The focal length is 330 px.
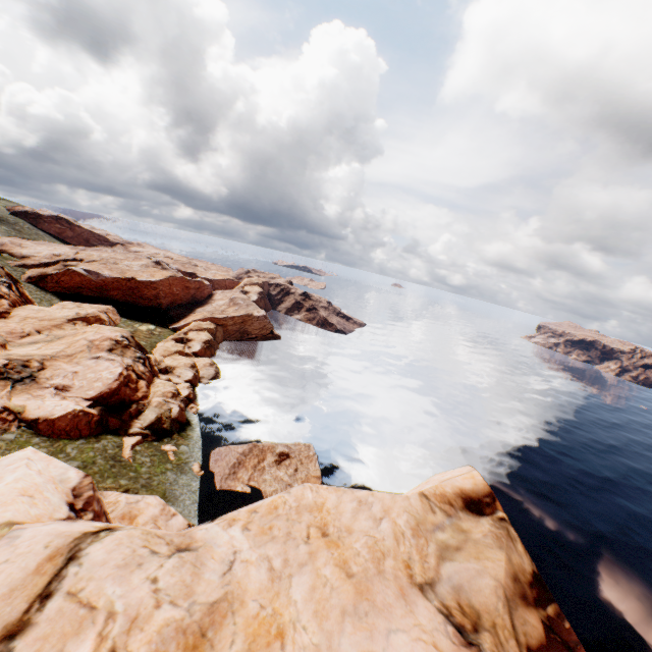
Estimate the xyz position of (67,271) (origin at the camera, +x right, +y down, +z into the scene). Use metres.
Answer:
(-50.58, -10.67, 63.84)

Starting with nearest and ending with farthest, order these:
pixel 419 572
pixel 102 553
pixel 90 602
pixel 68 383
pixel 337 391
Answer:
pixel 90 602 → pixel 102 553 → pixel 419 572 → pixel 68 383 → pixel 337 391

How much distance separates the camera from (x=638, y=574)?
1491 inches

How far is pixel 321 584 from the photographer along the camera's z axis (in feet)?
28.6

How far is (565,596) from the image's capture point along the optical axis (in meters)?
32.8

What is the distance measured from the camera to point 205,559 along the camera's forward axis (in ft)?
27.6

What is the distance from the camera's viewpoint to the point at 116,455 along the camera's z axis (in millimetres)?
33438

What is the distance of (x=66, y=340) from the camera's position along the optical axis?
43.8 m

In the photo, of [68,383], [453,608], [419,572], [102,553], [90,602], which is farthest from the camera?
[68,383]

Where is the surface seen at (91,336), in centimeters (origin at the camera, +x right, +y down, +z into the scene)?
(-3160, 144, 4388)

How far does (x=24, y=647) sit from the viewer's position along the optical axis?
5441 mm

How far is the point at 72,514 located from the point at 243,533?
247 inches

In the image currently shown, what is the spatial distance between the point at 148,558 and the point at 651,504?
76.1 metres

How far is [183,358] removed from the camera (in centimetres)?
5716

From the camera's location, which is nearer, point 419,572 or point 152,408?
point 419,572

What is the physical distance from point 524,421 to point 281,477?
201ft

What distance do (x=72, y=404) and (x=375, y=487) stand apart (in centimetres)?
3575

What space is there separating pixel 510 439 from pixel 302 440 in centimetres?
4291

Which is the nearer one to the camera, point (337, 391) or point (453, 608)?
point (453, 608)

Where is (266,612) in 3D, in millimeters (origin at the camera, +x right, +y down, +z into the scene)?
(-1365, 6570, 7469)

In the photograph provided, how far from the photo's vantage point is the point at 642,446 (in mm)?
75438

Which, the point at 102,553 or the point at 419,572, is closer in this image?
the point at 102,553

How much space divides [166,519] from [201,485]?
35.6ft
